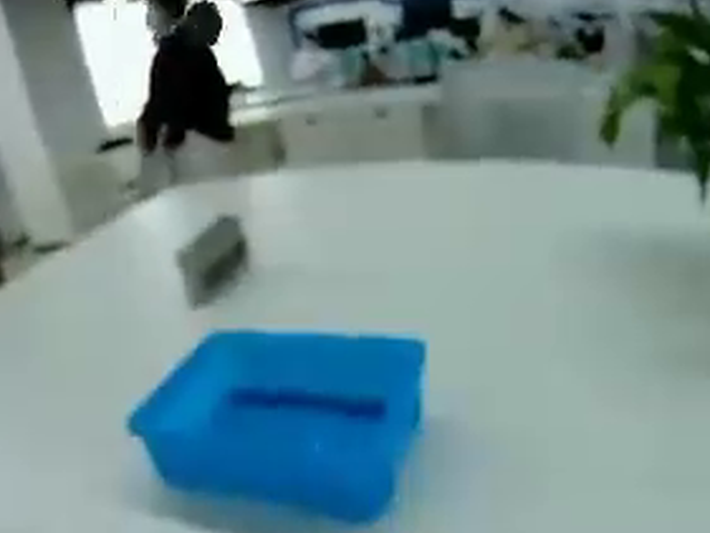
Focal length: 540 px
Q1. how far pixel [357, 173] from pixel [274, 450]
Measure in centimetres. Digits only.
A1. 90.0

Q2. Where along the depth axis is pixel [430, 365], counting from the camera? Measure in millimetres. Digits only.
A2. 424

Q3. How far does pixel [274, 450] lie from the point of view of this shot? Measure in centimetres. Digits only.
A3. 27.7

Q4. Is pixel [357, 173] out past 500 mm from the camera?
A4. yes

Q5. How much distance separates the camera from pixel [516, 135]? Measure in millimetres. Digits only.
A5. 1589

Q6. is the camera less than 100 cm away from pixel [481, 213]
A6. yes

